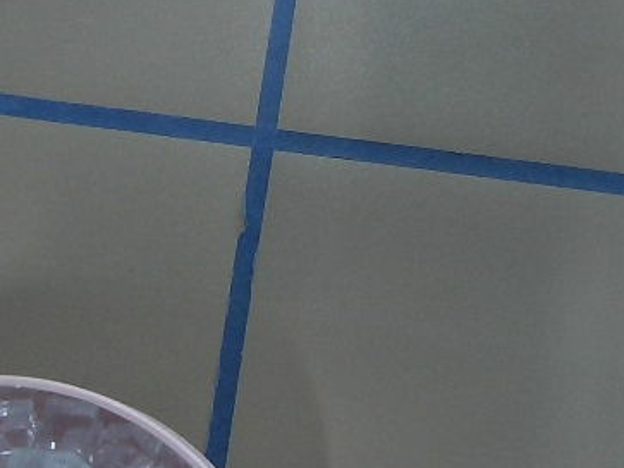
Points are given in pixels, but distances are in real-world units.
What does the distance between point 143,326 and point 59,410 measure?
6.7 cm

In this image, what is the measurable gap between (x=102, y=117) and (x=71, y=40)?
4.1cm

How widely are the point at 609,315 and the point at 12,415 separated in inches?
9.99

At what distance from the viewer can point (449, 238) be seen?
0.360m

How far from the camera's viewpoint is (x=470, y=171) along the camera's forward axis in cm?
36.3

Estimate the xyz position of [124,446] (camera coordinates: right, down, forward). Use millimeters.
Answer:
(-72, 82, 309)

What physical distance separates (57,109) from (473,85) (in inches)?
7.64

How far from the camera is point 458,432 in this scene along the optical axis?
13.85 inches

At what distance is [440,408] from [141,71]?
0.681 ft

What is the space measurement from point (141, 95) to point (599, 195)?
21.6cm

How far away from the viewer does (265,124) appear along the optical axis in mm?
369

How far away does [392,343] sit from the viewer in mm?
357

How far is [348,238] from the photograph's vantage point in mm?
362

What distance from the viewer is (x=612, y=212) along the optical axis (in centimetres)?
35.8

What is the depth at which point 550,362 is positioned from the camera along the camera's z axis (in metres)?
0.353

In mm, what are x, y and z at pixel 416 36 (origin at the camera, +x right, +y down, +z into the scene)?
(49, -92, 370)

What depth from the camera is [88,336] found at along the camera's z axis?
1.194 feet

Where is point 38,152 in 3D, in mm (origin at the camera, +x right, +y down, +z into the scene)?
(-127, -38, 374)
